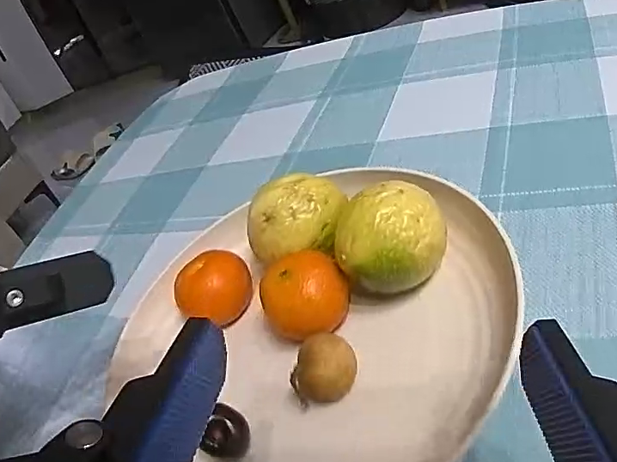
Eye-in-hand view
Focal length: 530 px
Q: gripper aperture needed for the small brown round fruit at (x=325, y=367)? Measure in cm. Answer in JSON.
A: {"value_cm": 2.4}
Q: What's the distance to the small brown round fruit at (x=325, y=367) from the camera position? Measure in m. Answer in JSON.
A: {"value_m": 0.196}
